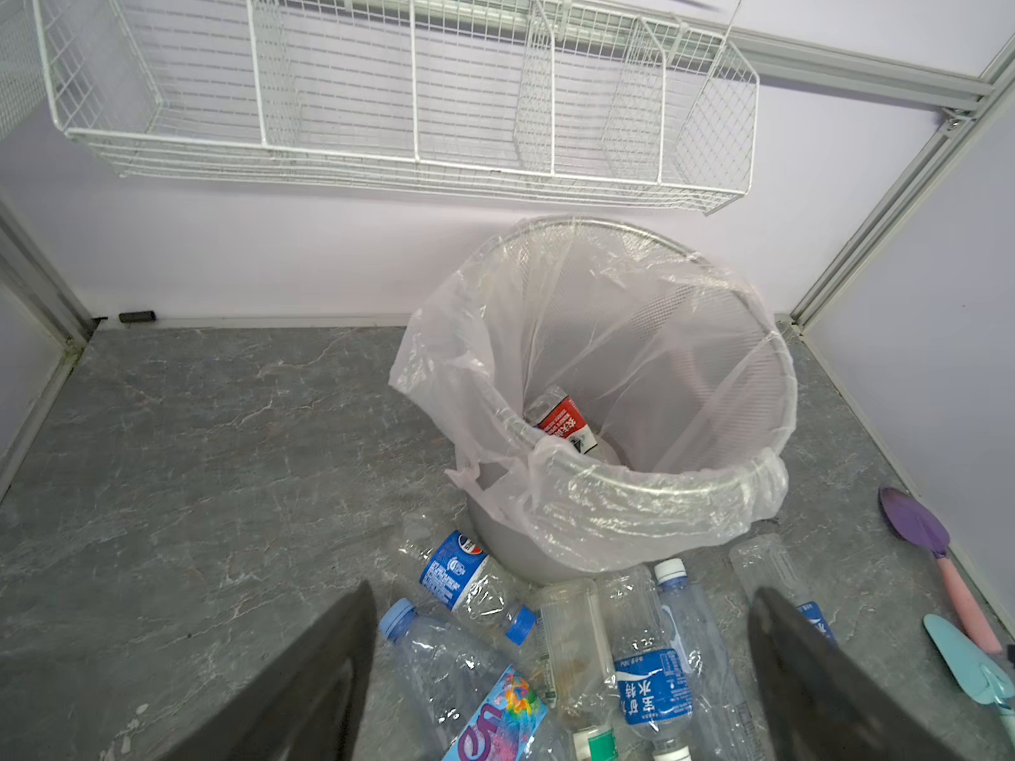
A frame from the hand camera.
Let me know the depth of the purple spoon. Round it.
=> 24 inches
So how far is the blue trowel seen at 985,683 from the light-blue label seen at 655,695? Round it.
=> 16 inches
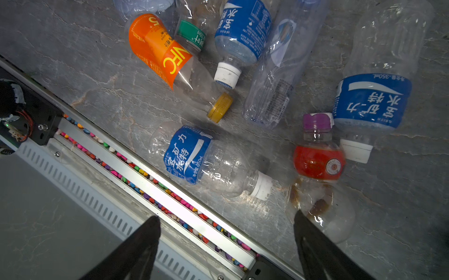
Let me know the depth of the red-labelled bottle seen at 318,156. Round it.
=> 7 inches
So how far is the orange-label bottle seen at 155,47 from the red-labelled bottle seen at 318,156? Round it.
=> 9 inches
